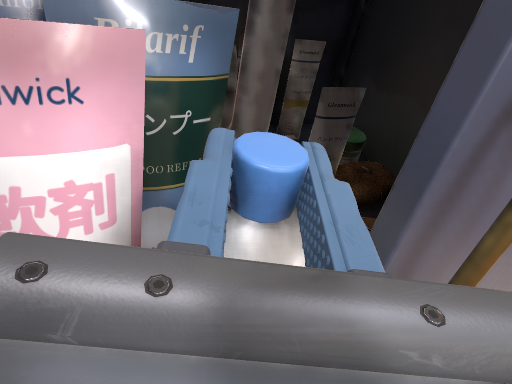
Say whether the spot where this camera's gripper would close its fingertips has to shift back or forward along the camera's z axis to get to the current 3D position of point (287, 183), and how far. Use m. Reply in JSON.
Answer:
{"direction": "back", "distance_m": 0.029}

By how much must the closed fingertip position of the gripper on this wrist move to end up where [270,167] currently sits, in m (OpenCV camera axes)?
(0.001, 0.008, -0.033)

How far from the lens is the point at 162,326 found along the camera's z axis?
5.3cm

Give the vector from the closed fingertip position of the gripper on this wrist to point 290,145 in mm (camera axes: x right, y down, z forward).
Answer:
(10, -2, -17)

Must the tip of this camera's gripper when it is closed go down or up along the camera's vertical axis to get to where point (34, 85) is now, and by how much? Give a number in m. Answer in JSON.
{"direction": "up", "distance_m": 0.021}

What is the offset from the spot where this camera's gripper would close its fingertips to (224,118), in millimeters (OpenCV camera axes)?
(-33, -53, 169)

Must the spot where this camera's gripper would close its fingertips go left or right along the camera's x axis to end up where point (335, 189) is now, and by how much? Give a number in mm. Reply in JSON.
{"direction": "right", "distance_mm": 23}

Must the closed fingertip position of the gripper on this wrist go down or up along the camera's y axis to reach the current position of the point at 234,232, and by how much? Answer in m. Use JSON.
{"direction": "down", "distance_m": 0.032}

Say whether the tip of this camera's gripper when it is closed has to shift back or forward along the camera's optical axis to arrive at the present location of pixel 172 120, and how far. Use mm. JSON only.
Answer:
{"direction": "forward", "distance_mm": 77}

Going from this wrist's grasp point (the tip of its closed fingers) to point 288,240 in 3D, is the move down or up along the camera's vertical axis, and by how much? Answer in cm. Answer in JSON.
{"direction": "down", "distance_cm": 3.6}

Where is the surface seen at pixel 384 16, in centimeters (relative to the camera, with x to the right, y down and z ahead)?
(17.6, -24.1, 47.1)

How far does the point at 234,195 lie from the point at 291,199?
0.071ft

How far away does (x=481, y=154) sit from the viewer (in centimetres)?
13.5

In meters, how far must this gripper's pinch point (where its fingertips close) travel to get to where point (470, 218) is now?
0.107

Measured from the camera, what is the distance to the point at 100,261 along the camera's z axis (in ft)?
0.200

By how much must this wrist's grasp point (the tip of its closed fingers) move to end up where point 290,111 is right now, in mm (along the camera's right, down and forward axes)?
(45, -98, 336)

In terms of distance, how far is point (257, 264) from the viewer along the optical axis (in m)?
0.067

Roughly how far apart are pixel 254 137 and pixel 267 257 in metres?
0.048

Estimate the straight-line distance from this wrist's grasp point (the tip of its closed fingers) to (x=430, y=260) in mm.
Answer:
104
